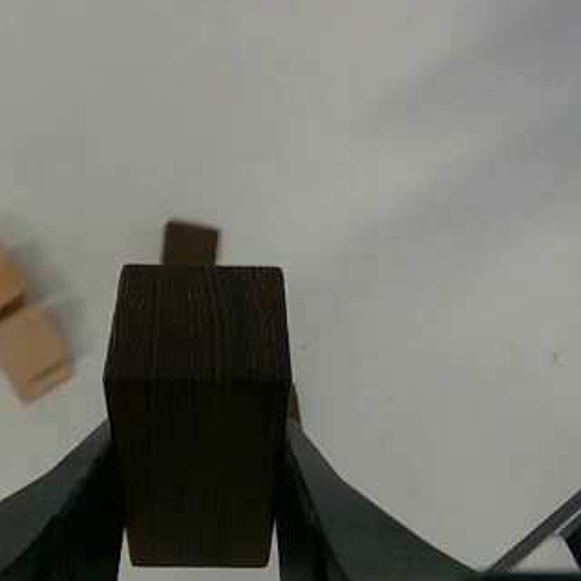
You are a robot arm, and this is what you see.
Question: So how far away from us is the dark brown block at [198, 379] in this picture?
Answer: Roughly 11.0 cm.

Question: Not the length, the width: how wide is the dark brown block at [198, 379]?
Answer: Approximately 2.9 cm.

